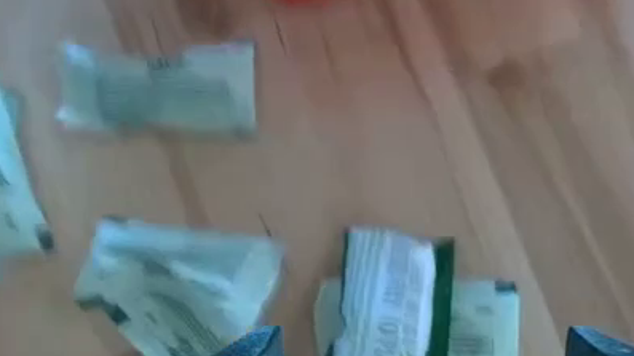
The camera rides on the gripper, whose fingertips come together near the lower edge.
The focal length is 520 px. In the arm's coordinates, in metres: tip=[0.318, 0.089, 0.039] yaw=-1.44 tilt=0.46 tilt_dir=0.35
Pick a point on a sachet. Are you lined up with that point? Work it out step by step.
Sachet: at (392, 315)
Spot straight below the gripper: (432, 336)
Gap right in the image ≈ -0.010 m
Gap up in the image ≈ 0.005 m
Image right, in the arm's axes = (cos(yaw), sin(yaw)) = (cos(-1.44), sin(-1.44)) = (0.130, -0.991)
Image up, in the arm's axes = (-sin(yaw), cos(yaw)) = (0.991, 0.130)
Move = gap right × image right + gap up × image up = -0.010 × (0.130, -0.991) + 0.005 × (0.991, 0.130) = (0.004, 0.011) m
Goal = tip + move = (0.318, 0.089) + (0.004, 0.011) = (0.322, 0.100) m
Length of the move = √(0.004² + 0.011²) = 0.012 m
Lined up (within 0.02 m)? 0.012 < 0.02, so yes
